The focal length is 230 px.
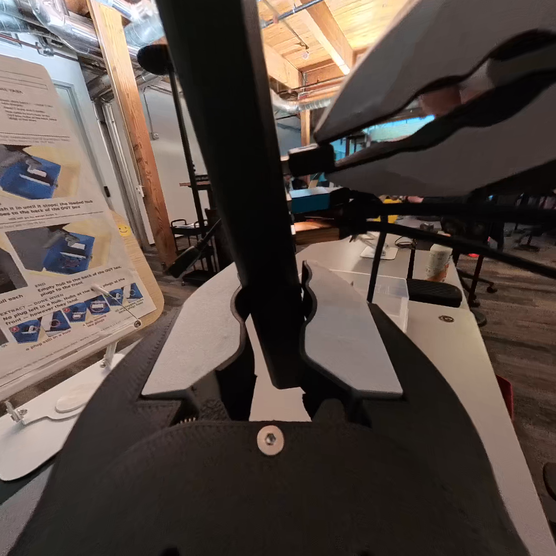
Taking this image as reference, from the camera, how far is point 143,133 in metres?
2.589

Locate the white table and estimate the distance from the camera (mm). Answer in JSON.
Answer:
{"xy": [436, 346], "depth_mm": 522}

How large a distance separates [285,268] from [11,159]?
48.4 cm

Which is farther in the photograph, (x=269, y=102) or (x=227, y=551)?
(x=269, y=102)

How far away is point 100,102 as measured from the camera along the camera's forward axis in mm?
3623

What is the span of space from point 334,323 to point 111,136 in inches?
203.69

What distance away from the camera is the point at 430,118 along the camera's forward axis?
4.828 meters

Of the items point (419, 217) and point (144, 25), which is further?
point (144, 25)

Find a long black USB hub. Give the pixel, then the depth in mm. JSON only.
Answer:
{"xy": [240, 150], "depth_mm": 66}

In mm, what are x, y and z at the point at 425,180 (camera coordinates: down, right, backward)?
(-35, 53, -83)

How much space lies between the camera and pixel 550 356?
1.407 metres

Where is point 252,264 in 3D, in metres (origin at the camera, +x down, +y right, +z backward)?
(-0.005, -0.010, -0.087)

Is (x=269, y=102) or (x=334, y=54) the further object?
(x=334, y=54)

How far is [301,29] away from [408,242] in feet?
15.754

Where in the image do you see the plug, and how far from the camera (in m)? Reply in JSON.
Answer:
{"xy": [311, 162], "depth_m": 0.080}

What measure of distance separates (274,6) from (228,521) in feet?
17.080

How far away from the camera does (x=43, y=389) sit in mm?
1308

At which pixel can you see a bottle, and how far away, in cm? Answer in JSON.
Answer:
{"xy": [437, 261], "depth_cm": 85.3}

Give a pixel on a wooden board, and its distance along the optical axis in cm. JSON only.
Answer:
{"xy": [137, 256], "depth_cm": 45.7}

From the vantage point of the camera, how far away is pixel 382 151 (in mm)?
79

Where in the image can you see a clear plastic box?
(382, 288)

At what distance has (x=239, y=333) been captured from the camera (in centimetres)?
8.0

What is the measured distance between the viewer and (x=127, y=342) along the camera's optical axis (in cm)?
178.4
